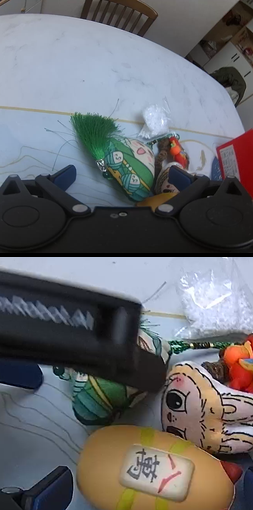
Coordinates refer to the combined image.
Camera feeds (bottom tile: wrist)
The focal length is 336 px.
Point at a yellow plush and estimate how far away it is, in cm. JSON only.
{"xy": [157, 480], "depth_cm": 13.6}
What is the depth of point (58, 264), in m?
0.315
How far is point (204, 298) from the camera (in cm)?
22.1
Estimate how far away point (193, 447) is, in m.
0.150
